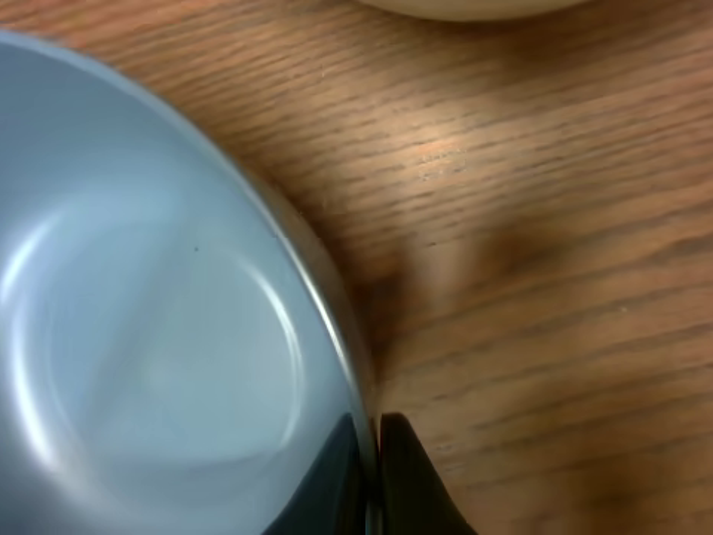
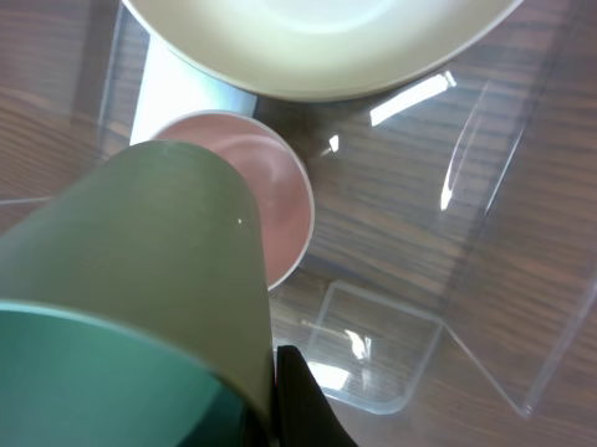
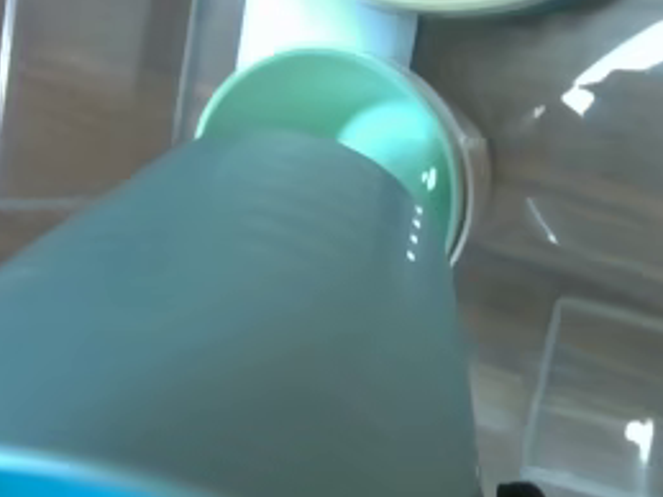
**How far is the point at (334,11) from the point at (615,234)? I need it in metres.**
Approximately 0.141 m.

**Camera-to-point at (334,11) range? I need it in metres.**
Approximately 0.330 m.

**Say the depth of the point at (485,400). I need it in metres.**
Approximately 0.335 m.

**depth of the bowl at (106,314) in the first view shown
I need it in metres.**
Approximately 0.146 m.

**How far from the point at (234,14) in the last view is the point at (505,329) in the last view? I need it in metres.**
Approximately 0.169 m.

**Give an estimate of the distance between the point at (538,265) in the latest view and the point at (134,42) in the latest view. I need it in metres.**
Approximately 0.193 m.

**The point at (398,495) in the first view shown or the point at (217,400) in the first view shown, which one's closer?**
The point at (398,495) in the first view shown.

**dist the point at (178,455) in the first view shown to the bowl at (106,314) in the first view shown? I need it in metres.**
Approximately 0.047 m.

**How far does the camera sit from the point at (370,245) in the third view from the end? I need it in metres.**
Approximately 0.143 m.

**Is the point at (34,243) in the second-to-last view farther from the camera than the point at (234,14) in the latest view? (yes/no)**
No.

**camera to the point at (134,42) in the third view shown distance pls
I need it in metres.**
Approximately 0.366 m.

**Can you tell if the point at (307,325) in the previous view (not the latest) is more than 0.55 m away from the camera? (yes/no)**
No.

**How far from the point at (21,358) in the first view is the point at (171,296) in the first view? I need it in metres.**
Approximately 0.050 m.

